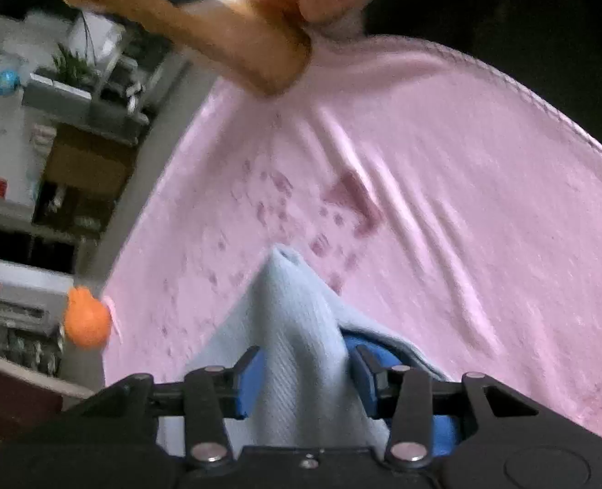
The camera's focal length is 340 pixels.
What distance is the spot at <283, 187> from the camera at?
(a) 40.1 cm
(b) 28.0 cm
(b)

distance from camera to the spot at <252, 241>?
(a) 29.2 cm
(b) 59.6 cm
(a)

How do the spot at <538, 374> and the spot at <378, 97> compare, which is closer to the camera?
(a) the spot at <378, 97>
(b) the spot at <538, 374>
(b)

Tell me the distance between the camera and the spot at <507, 145>.
(a) 30.6 cm
(b) 15.6 cm
(b)

